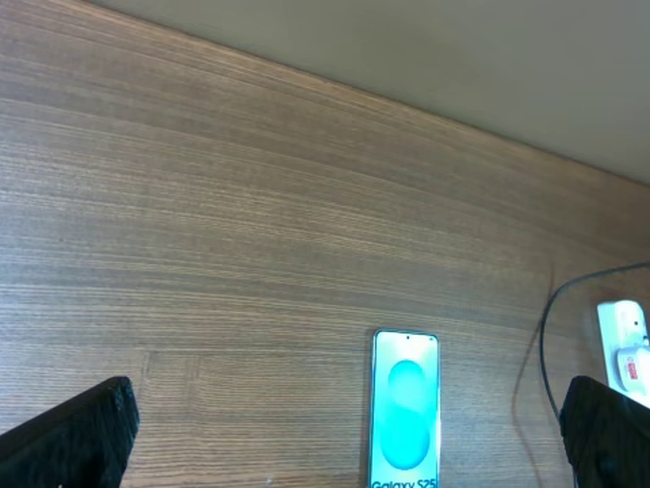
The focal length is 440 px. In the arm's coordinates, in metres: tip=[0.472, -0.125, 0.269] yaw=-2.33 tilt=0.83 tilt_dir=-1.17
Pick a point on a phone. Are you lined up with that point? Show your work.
Phone: at (404, 397)
Spot straight below the gripper: (203, 380)
Offset right in the image ≈ 0.176 m
Offset up in the image ≈ -0.015 m
Image right, in the arm's axes = (cos(yaw), sin(yaw)) = (cos(-2.33), sin(-2.33)) = (-0.688, -0.725)
Image up, in the arm's axes = (-sin(yaw), cos(yaw)) = (0.725, -0.688)
Move = offset right * image right + offset up * image up = 0.176 * (-0.688, -0.725) + (-0.015) * (0.725, -0.688) = (-0.132, -0.117) m
Target = tip + move = (0.472, -0.125) + (-0.132, -0.117) = (0.340, -0.242) m
Length of the move = sqrt((-0.132)^2 + (-0.117)^2) = 0.176 m
Lined up (within 0.02 m)? 0.176 >= 0.02, so no
